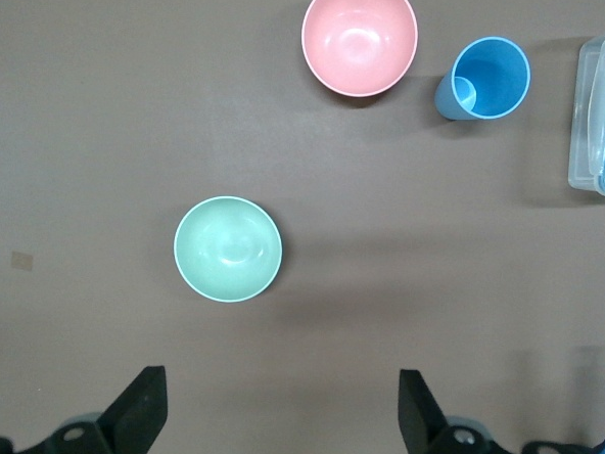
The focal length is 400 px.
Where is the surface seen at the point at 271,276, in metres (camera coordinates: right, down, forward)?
(-0.039, 0.063, 0.501)

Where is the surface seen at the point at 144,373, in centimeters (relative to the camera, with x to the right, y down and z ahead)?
(-5.7, 5.3, 14.2)

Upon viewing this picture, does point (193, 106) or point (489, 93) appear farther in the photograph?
point (193, 106)

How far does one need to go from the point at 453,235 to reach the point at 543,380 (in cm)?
25.9

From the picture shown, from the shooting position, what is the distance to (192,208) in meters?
0.49

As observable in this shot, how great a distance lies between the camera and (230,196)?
1.778ft

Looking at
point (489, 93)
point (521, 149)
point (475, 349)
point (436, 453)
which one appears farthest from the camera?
point (475, 349)

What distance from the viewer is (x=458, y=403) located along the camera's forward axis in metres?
0.57

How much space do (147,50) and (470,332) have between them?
1.915ft

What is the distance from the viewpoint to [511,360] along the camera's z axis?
1.832 ft

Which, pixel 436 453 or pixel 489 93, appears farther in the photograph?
pixel 489 93

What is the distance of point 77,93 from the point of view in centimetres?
52.8

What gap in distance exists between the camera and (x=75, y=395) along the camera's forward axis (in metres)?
0.58

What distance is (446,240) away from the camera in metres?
0.54

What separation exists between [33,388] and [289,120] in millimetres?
539

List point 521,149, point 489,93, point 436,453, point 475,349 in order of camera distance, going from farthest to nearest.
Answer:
1. point 475,349
2. point 521,149
3. point 489,93
4. point 436,453

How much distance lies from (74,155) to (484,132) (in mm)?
552

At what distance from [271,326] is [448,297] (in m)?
0.25

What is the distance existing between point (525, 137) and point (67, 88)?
0.61 metres

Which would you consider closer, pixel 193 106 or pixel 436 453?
pixel 436 453

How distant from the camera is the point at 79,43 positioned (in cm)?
52.0

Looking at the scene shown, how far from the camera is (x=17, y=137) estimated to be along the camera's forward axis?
53.7 cm

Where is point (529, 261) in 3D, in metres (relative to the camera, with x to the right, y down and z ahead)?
(0.317, 0.048, 0.540)
